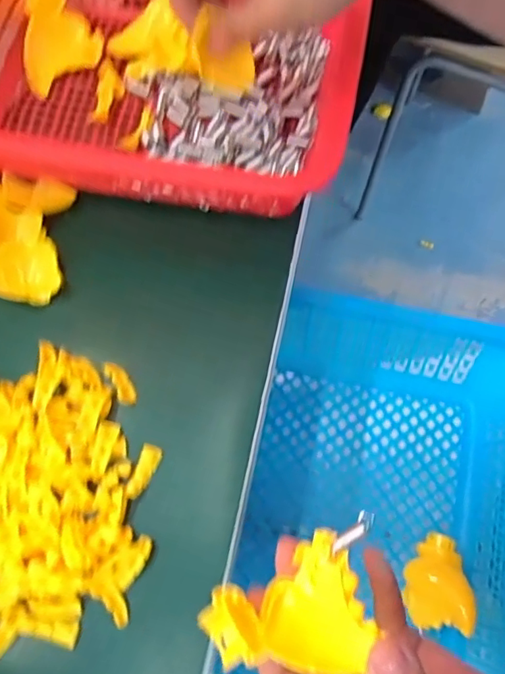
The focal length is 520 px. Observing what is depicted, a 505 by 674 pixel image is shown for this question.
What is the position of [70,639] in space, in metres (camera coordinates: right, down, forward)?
(-0.095, 0.161, 0.277)

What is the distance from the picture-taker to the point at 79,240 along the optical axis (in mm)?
414

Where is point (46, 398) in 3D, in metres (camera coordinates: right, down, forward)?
(-0.121, 0.039, 0.333)

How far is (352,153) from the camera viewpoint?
1.384 metres

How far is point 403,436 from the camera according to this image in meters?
0.429

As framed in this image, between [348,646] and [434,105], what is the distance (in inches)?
58.45

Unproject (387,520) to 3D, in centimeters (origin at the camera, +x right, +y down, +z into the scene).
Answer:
(11.1, 15.1, 40.3)

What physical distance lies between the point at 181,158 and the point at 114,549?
0.264m

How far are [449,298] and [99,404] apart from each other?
99.9cm

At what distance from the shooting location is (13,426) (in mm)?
322

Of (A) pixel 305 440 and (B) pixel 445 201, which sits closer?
(A) pixel 305 440

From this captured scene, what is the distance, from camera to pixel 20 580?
281 mm

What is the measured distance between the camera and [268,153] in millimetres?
394

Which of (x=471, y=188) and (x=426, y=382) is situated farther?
(x=471, y=188)

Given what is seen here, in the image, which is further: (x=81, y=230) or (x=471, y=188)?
(x=471, y=188)

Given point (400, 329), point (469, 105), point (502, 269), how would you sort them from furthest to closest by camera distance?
point (469, 105) > point (502, 269) > point (400, 329)

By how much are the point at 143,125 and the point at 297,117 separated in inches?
4.35

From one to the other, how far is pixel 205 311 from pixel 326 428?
0.143 m

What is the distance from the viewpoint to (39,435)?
32.3cm

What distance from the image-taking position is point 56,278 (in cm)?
36.9

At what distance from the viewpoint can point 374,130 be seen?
140.5cm

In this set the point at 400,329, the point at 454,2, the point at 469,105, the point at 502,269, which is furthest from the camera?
the point at 469,105

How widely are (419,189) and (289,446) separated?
128.6 cm
